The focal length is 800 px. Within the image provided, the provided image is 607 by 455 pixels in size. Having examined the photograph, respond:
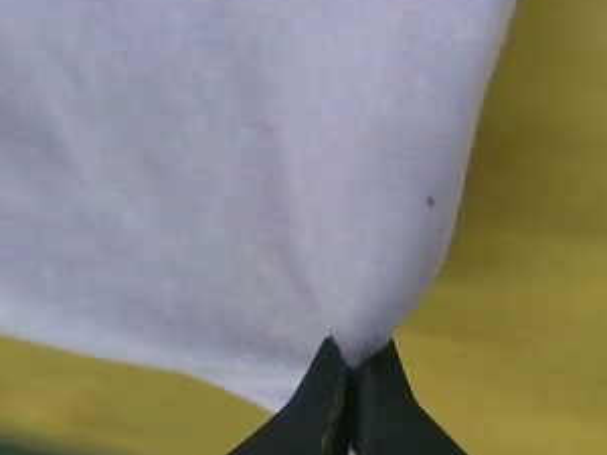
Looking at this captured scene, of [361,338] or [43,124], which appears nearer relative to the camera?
[361,338]

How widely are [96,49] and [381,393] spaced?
0.092m

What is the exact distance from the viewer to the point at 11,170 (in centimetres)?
18.6

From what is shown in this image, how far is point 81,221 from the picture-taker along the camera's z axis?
18.9cm

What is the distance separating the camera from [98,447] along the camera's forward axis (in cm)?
25.1

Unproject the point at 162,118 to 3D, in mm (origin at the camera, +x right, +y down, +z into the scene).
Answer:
(-28, -22, 166)

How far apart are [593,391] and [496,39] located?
0.094m

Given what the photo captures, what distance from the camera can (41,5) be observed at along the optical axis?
0.158m

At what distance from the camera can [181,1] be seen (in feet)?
0.492

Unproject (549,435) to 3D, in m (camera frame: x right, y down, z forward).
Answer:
(0.064, 0.054, 0.200)

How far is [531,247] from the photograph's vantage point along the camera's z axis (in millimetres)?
167

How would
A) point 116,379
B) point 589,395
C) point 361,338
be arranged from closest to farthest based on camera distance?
point 361,338, point 589,395, point 116,379

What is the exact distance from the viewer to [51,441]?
10.08 inches

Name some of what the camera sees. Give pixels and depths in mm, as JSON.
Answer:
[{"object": "lavender cloth", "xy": [124, 43], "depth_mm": 159}]

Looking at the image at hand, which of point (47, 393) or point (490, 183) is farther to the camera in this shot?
point (47, 393)

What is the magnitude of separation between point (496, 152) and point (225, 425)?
11.6 centimetres

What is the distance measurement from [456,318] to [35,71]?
10.5 cm

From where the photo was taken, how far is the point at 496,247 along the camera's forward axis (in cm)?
17.0
